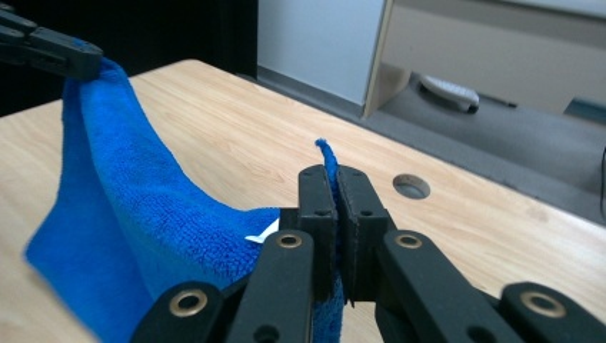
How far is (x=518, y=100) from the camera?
1.237 meters

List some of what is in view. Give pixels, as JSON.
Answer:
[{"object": "blue cloth", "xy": [135, 207]}]

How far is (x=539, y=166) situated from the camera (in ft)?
4.693

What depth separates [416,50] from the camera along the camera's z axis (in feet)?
4.540

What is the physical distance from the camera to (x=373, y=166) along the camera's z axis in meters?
0.439

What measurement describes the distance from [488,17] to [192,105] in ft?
3.901

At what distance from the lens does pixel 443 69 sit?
1.356 meters

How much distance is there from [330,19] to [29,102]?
4.078ft

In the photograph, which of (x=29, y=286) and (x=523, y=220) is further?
(x=523, y=220)

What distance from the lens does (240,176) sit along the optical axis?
15.96 inches

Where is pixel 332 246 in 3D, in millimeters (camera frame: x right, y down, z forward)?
(8, 19, 79)

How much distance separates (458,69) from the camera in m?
1.322

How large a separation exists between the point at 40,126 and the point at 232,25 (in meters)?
1.215

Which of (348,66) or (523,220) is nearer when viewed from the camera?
(523,220)

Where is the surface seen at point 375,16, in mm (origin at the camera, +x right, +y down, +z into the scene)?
(321, -684, 1367)

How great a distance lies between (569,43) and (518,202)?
1.034m

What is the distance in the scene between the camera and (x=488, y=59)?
1233 millimetres
